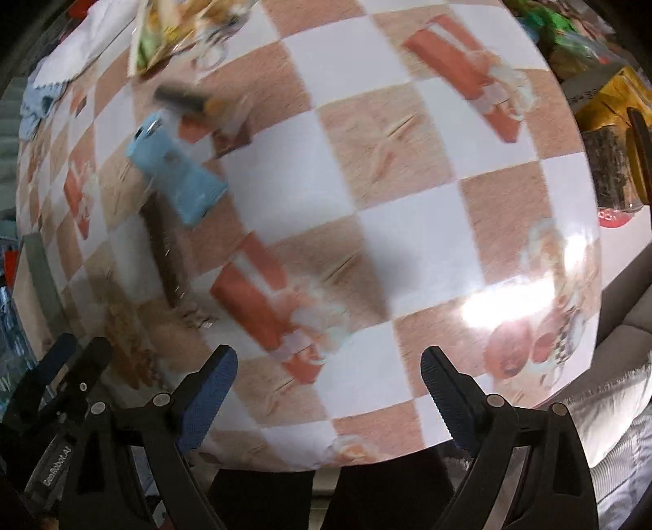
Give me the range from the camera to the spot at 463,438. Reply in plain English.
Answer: The camera is 62 millimeters from the spot at 463,438.
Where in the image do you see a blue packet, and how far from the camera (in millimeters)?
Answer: 175,175, 105 millimeters
